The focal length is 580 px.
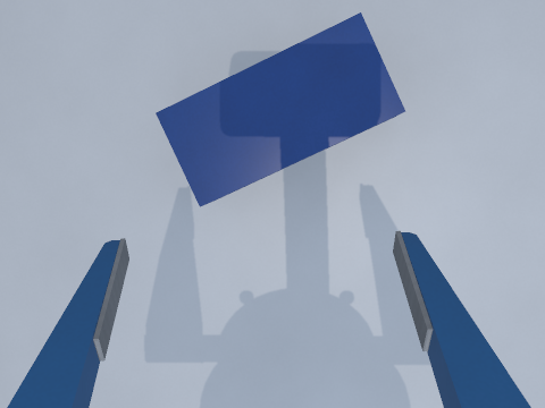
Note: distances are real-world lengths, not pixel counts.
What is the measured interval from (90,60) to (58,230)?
0.069m

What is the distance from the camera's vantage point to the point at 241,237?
0.744 ft

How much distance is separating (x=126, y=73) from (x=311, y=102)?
8.0 centimetres

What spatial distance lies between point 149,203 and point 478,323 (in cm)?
13.5

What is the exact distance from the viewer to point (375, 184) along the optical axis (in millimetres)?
221

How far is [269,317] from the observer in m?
0.229

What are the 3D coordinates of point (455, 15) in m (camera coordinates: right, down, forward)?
(0.067, -0.069, 0.214)

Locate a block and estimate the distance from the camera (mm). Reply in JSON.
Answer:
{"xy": [281, 110], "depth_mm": 190}

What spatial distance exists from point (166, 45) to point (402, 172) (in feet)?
0.336

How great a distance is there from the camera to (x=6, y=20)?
22.7 centimetres

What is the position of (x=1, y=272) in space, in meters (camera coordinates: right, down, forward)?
(-0.110, 0.028, 0.236)

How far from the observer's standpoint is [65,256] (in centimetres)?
23.3

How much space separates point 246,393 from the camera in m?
0.232

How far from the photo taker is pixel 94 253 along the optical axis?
0.232 meters

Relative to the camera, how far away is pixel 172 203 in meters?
0.228
